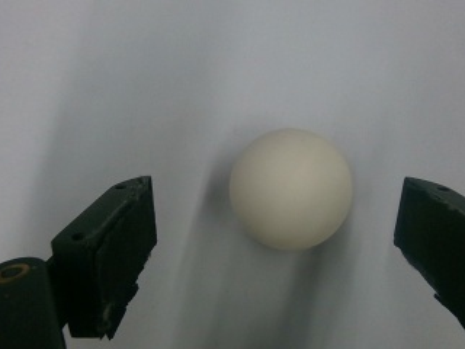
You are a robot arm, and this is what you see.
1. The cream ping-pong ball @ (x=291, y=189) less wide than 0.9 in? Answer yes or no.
No
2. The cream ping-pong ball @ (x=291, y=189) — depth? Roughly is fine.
Roughly 0.09 m
